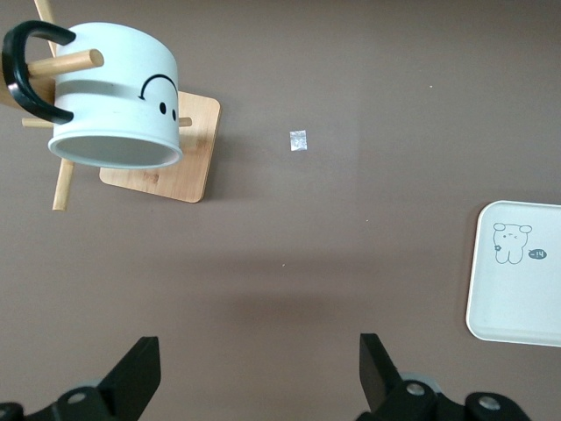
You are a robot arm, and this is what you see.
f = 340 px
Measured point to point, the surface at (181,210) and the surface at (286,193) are 16.6 cm apart.
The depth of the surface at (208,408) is 55.1 cm.
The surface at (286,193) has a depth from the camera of 52.5 cm.
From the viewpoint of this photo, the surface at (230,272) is 53.5 cm away.
